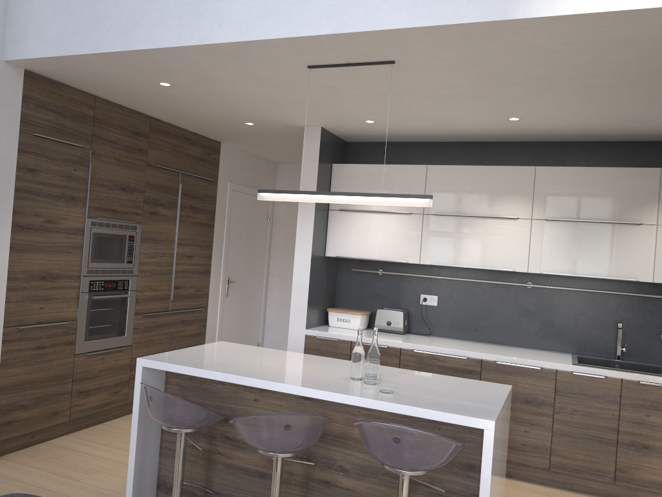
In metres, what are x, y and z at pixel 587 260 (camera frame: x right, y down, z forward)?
(1.85, 0.09, 4.12)

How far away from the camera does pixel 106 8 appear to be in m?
3.20

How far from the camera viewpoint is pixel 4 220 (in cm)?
359

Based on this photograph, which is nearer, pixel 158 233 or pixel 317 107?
pixel 317 107

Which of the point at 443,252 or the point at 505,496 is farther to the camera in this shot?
the point at 443,252

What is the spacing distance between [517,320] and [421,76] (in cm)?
230

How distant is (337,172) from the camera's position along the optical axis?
4891mm

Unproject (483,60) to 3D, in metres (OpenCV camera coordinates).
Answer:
(0.76, -0.94, 2.87)

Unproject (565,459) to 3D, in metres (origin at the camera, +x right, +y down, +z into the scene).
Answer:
(1.58, 1.43, 3.87)

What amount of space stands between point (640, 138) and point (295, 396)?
126 inches

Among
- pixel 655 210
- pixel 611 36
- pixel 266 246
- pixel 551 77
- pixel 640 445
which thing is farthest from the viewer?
pixel 266 246

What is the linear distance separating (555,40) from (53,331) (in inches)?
141

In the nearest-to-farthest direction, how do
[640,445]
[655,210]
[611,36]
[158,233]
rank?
[611,36]
[640,445]
[655,210]
[158,233]

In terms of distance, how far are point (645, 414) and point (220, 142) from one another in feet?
14.1

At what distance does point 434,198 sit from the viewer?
4565mm

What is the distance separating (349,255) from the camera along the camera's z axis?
15.8ft

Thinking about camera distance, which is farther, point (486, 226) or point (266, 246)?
point (266, 246)

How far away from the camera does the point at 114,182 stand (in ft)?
14.5

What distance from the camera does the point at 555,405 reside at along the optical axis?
391 centimetres

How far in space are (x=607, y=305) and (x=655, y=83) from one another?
1.90 meters

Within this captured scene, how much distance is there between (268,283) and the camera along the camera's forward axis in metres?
6.82

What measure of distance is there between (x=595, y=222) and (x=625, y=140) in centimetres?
74

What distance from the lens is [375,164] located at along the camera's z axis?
16.7 feet
